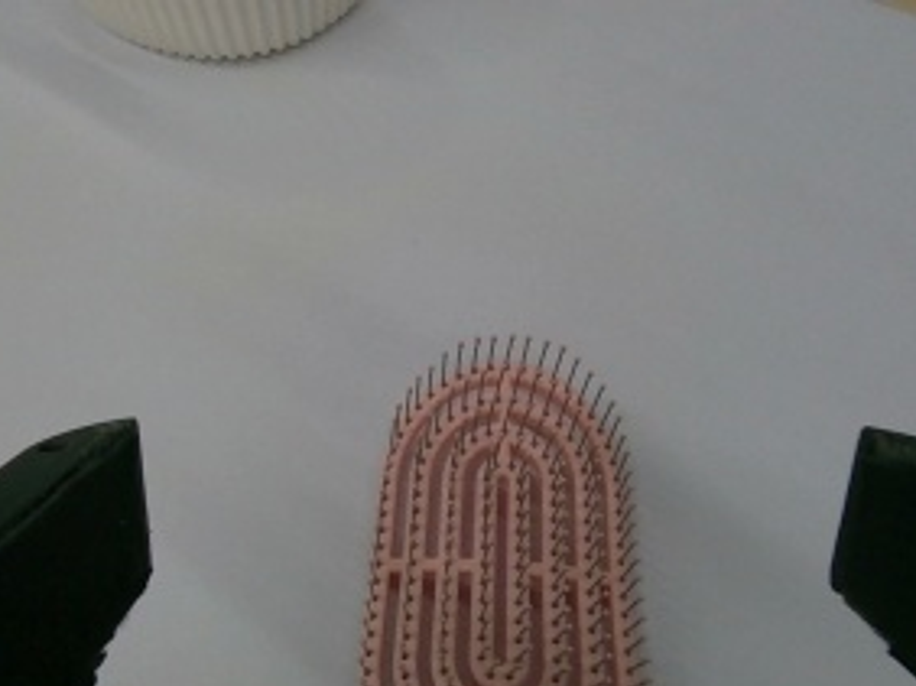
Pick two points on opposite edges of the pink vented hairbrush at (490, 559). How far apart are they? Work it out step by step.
Physical size ≈ 7.1 cm
Endpoints: (375, 559), (631, 559)
Size in pixels = 631 − 375 = 256 px
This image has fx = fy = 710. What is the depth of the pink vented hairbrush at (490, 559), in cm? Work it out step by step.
Distance from the camera = focal length × physical size ÷ size in pixels = 710 × 7.1 ÷ 256 = 19.7 cm
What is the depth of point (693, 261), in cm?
25.1
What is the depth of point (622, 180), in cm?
27.1
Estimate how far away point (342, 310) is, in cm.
24.4
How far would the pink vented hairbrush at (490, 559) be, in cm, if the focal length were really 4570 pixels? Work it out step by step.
Distance from the camera = focal length × physical size ÷ size in pixels = 4570 × 7.1 ÷ 256 = 126.7 cm
